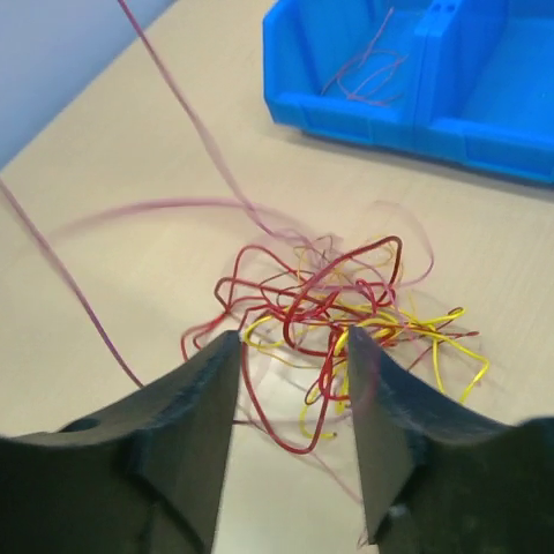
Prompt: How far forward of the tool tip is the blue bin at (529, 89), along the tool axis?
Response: 32.7 cm ahead.

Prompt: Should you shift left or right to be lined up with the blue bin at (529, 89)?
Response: Right, I think.

